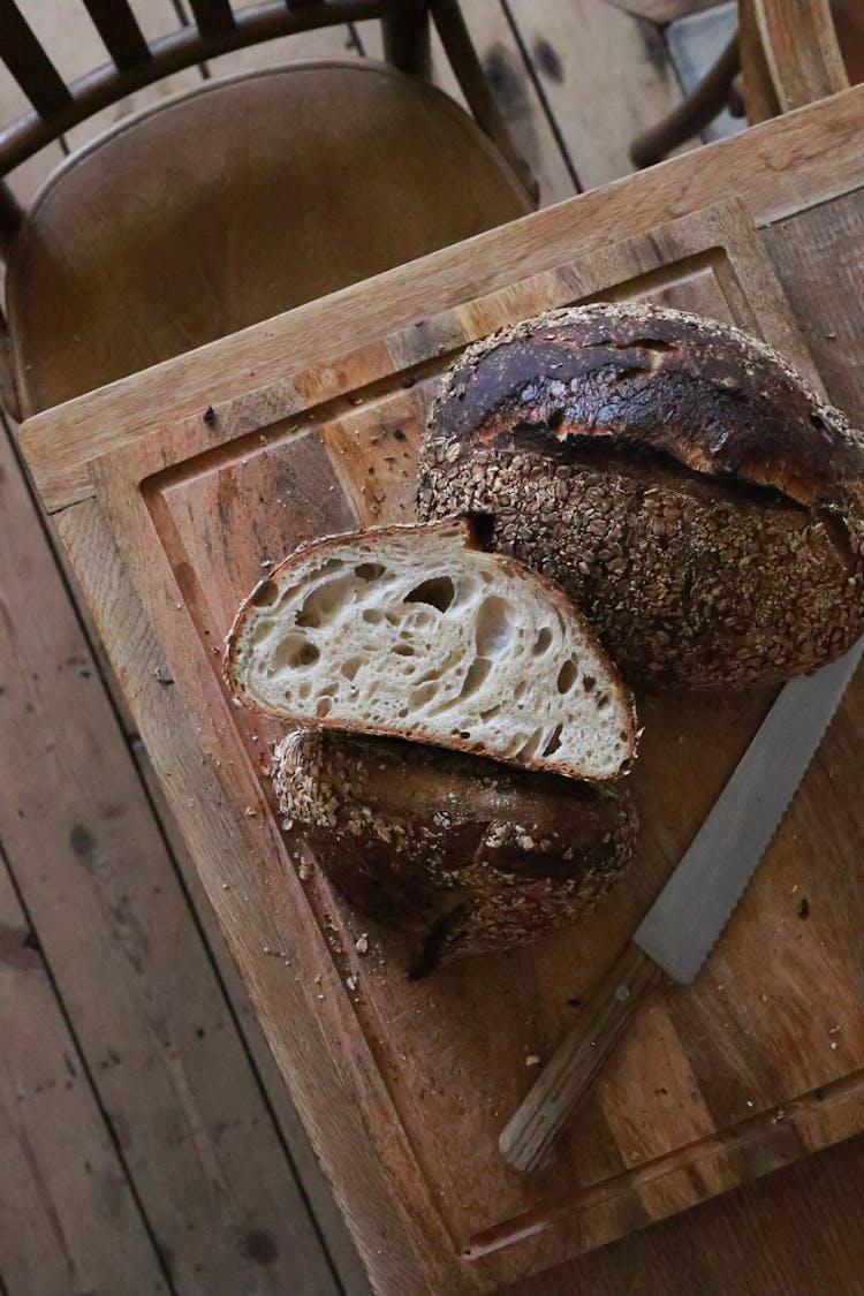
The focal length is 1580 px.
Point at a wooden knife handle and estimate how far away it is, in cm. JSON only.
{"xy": [578, 1060], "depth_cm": 77.2}
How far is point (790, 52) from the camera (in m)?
0.829
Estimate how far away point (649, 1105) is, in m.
0.781
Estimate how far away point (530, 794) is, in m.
0.709
